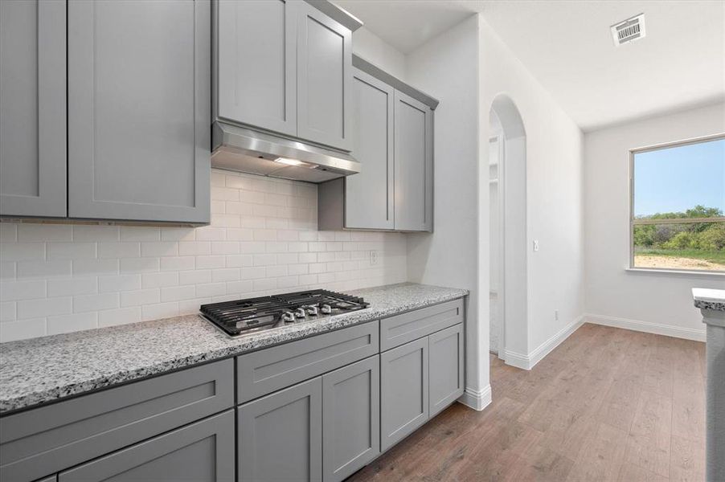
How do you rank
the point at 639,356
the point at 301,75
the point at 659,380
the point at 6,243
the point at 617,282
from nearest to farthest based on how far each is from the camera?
the point at 6,243 < the point at 301,75 < the point at 659,380 < the point at 639,356 < the point at 617,282

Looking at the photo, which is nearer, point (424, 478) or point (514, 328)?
point (424, 478)

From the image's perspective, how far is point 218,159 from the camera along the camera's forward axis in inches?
66.2

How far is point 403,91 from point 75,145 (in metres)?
2.13

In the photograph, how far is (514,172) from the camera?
3.33m

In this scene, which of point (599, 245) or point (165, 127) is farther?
point (599, 245)

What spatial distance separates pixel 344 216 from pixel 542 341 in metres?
2.99

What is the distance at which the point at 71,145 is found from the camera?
1.15m

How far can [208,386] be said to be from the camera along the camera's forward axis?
1.18 meters

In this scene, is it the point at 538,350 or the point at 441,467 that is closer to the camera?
the point at 441,467

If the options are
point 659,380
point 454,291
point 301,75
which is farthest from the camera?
point 659,380

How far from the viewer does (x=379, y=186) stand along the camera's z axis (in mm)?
2344

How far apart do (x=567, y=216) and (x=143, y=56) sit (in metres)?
4.95

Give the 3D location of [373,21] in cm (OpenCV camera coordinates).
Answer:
(9, -183, 260)

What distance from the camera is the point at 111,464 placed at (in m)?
0.99

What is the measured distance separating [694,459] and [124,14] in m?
3.84

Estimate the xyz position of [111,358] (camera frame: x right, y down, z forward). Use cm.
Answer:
(-88, 41, 110)

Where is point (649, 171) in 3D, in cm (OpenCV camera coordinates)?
(426, -103, 466)

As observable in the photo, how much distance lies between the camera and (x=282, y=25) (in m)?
1.66

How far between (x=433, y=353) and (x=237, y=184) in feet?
5.68

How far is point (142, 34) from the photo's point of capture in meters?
1.29

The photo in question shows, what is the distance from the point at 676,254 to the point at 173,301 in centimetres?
608

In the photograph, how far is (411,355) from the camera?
2.04m
